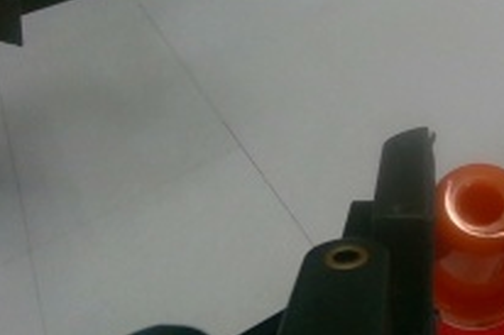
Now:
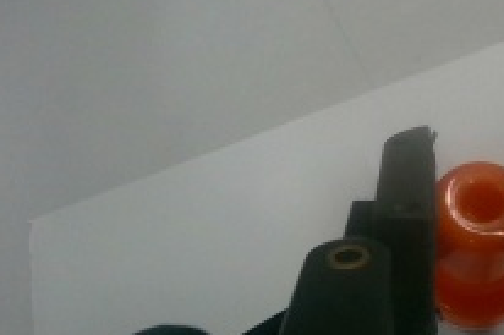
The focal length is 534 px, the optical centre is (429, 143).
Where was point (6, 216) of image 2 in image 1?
out of view
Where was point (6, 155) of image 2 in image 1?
out of view
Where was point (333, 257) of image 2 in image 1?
on the gripper
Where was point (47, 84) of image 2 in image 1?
out of view
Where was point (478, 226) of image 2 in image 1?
moved
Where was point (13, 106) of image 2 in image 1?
out of view
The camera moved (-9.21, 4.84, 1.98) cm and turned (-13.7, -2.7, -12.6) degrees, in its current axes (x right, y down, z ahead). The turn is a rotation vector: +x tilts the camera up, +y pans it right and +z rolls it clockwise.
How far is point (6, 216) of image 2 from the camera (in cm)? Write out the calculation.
In image 1: out of view, so can't triangulate
Depth ≈ 12.7 cm
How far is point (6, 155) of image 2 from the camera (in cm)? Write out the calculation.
In image 1: out of view, so can't triangulate
Depth ≈ 13.7 cm
